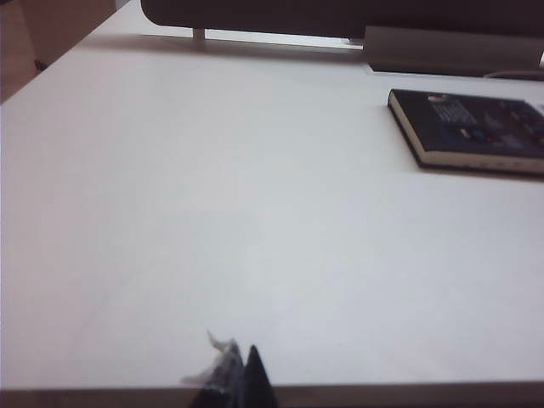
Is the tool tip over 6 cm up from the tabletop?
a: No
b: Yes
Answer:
b: Yes
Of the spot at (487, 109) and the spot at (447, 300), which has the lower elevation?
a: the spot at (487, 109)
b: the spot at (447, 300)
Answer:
b: the spot at (447, 300)
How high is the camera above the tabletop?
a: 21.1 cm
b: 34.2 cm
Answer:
a: 21.1 cm
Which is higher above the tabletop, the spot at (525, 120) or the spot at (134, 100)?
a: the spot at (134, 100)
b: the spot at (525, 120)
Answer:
b: the spot at (525, 120)
